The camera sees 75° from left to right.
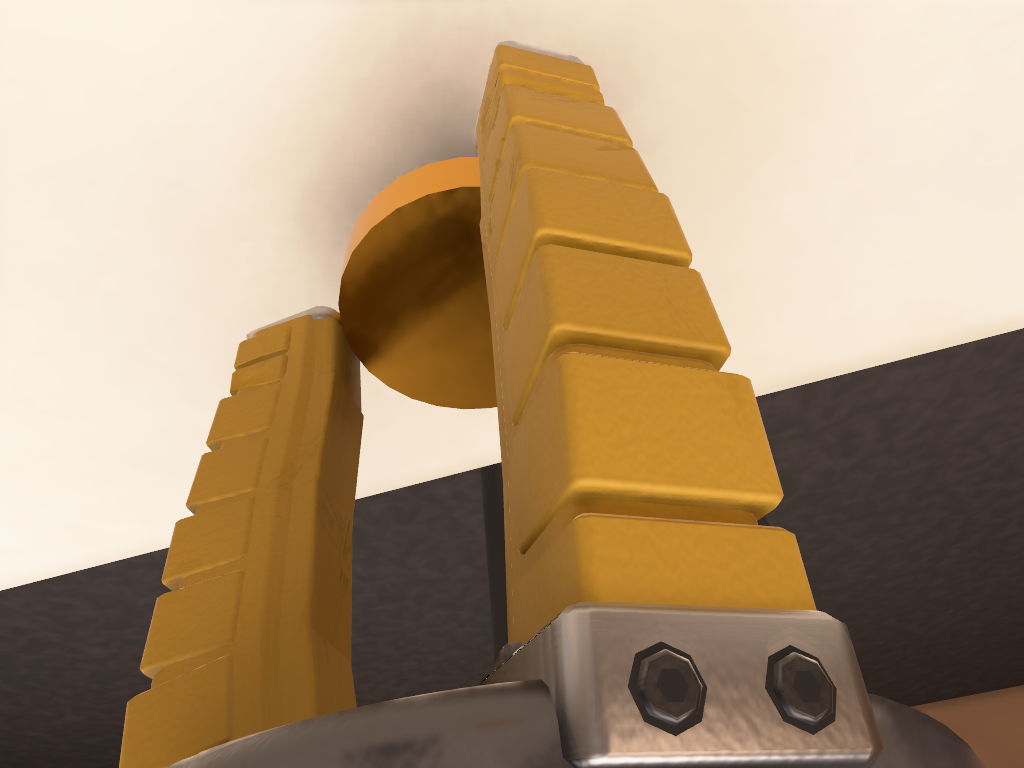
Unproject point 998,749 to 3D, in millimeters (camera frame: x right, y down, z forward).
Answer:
(1911, 1436, 2610)

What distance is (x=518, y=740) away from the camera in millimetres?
37

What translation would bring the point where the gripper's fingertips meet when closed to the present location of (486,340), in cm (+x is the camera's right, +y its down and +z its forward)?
(0.2, 0.8, 0.2)

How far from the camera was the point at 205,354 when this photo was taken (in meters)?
0.198

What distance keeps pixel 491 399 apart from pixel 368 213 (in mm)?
50

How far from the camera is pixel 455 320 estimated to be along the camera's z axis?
137mm

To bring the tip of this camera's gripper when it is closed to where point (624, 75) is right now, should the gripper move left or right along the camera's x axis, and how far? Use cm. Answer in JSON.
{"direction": "right", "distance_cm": 3.3}

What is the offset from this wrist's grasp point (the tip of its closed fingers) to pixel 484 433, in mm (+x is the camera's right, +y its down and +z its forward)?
(-3, 35, 95)

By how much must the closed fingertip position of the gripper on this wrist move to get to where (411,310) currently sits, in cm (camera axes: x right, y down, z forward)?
(-1.3, 0.3, -0.6)

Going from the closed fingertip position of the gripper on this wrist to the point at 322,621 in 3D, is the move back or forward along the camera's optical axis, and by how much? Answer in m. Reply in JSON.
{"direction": "back", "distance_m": 0.047}

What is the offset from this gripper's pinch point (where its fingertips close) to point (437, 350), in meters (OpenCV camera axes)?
(-0.009, 0.010, 0.002)

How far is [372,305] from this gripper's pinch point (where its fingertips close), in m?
0.022

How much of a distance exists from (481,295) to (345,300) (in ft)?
0.088

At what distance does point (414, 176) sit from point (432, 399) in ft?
0.165

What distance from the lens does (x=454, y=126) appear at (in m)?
0.158

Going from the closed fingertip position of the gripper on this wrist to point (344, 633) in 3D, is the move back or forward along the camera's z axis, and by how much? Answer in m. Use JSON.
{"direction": "back", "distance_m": 0.041}

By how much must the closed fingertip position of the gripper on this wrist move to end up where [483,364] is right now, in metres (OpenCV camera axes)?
(0.001, 0.013, 0.006)

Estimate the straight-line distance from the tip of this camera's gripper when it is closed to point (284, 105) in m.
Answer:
0.065

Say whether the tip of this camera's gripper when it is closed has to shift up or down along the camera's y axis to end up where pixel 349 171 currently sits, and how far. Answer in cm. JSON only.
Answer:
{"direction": "up", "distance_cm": 3.5}

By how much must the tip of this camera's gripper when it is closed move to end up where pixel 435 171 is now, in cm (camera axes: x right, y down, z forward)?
(-0.7, -2.2, -1.6)
